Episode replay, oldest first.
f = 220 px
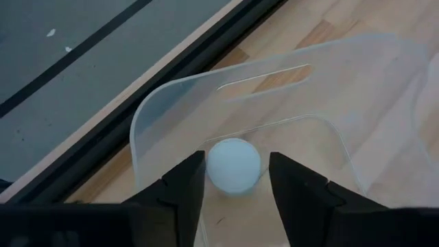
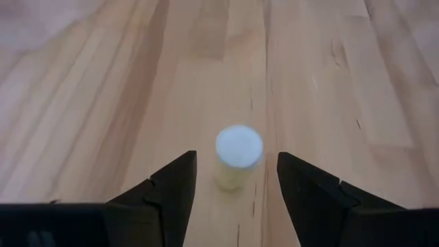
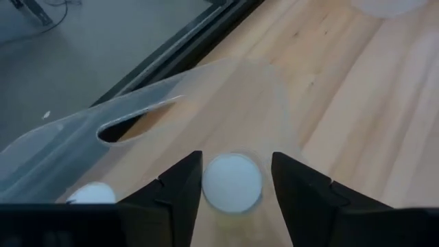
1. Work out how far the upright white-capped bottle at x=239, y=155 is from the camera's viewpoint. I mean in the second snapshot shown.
approx. 121 millimetres
